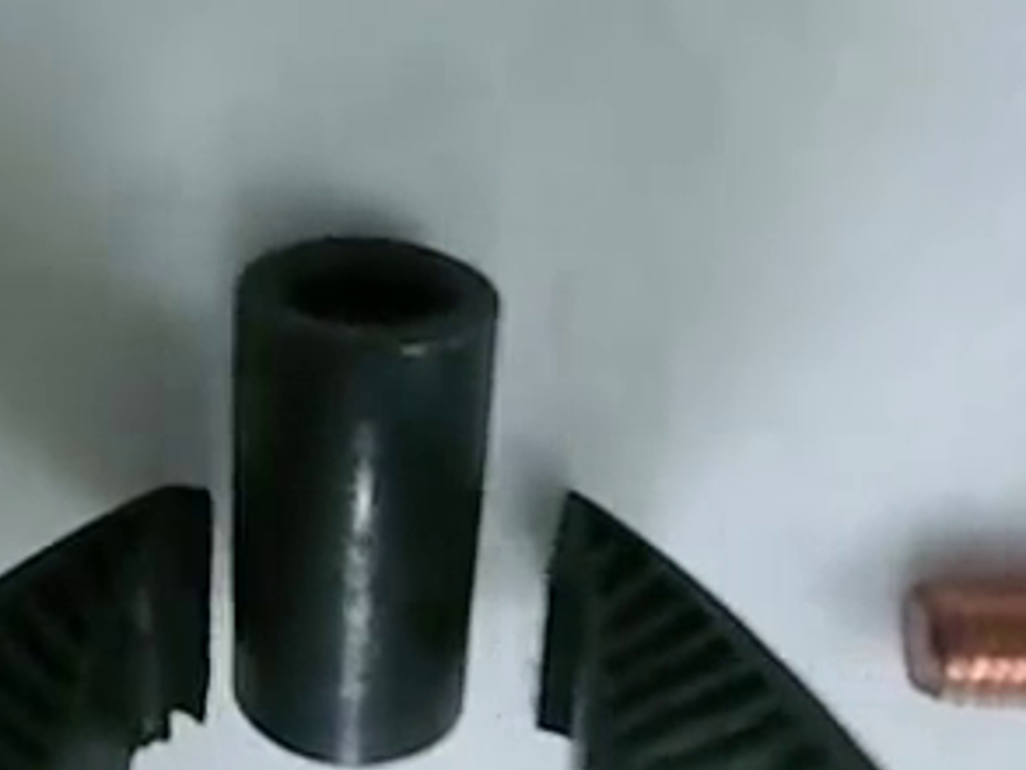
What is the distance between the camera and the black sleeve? roughly 11.0 cm
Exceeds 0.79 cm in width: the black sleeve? yep
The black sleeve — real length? roughly 4.1 cm
